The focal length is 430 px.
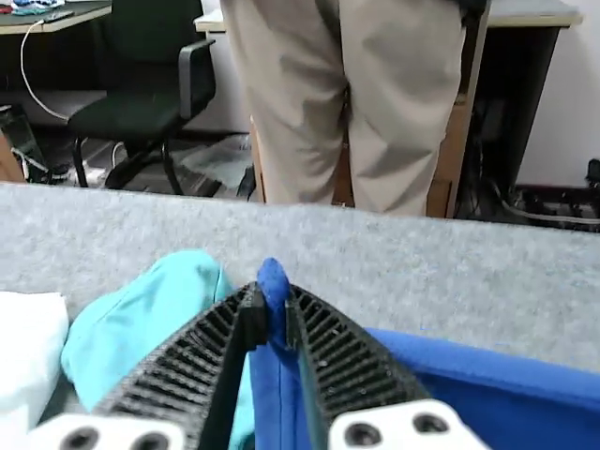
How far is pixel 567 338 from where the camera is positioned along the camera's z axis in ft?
0.846

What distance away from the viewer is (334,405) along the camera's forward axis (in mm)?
80

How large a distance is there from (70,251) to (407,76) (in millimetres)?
465

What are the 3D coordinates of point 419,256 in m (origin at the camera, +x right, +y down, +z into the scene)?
(0.101, 0.029, 0.333)

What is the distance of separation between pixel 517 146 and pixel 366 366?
58.60 inches

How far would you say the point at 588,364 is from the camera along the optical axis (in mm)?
242

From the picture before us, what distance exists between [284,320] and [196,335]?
30 millimetres

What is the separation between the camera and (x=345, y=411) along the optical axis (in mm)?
79

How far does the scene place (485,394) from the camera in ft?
0.464

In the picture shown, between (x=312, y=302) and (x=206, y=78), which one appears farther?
(x=206, y=78)

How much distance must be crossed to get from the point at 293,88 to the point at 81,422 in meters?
0.617

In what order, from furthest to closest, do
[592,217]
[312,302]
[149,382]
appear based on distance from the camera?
1. [592,217]
2. [312,302]
3. [149,382]

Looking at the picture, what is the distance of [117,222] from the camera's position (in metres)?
0.441

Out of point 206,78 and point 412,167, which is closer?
point 412,167

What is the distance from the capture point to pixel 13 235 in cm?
45.5

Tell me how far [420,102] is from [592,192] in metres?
1.126

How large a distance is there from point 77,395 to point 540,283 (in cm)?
32.0

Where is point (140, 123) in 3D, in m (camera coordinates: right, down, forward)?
(-0.467, -0.300, 1.336)

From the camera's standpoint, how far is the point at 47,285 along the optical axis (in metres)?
0.376

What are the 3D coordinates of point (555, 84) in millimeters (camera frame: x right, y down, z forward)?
(786, -399, 1266)

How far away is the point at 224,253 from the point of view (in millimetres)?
373

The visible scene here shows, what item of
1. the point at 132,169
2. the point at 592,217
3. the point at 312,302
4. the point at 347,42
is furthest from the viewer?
the point at 132,169
